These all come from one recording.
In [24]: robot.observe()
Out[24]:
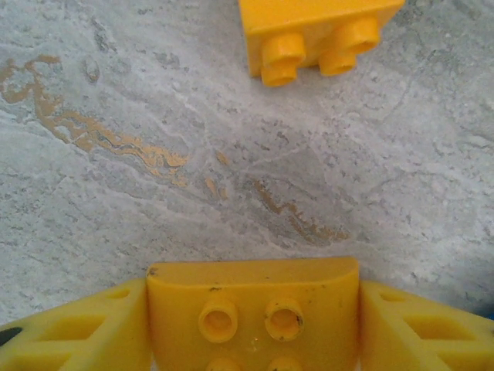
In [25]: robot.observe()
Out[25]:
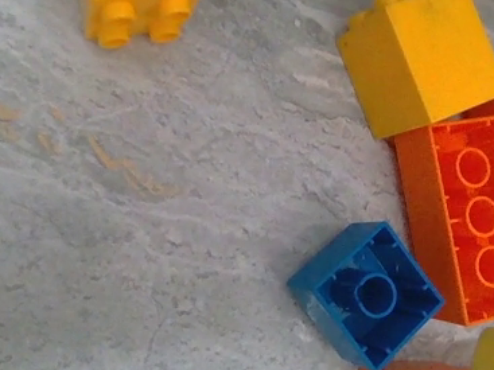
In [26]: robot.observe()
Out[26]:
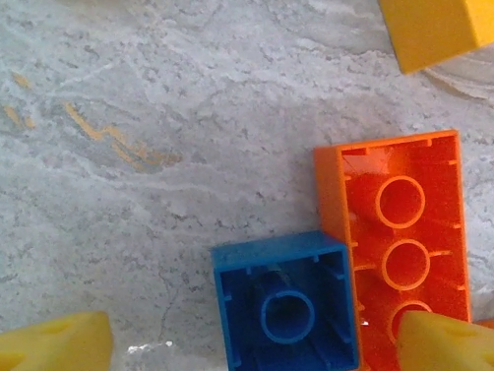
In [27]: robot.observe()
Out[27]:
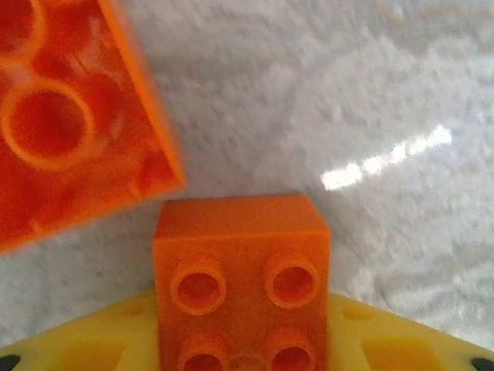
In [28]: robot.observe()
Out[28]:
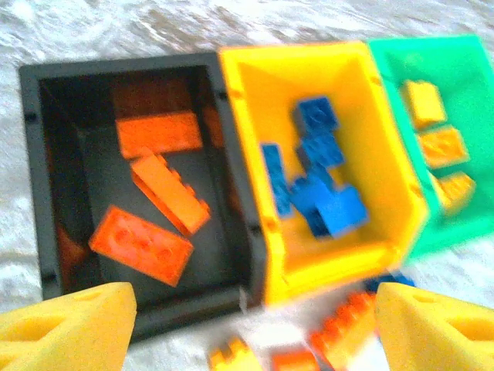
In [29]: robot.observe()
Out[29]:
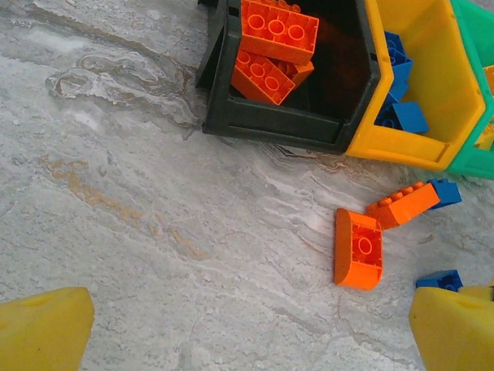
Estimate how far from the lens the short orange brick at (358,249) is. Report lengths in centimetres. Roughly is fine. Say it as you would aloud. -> twenty-five centimetres
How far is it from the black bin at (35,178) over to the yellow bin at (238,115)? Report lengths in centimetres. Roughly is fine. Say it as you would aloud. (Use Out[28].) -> twelve centimetres
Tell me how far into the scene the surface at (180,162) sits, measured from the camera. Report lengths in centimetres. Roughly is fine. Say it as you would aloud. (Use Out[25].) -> seventeen centimetres
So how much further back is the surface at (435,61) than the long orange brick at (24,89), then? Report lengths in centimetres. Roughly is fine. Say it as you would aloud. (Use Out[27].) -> three centimetres
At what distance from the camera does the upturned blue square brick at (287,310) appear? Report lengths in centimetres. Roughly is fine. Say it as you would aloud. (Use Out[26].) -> ten centimetres
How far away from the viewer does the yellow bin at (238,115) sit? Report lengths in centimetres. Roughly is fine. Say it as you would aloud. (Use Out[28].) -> twenty centimetres
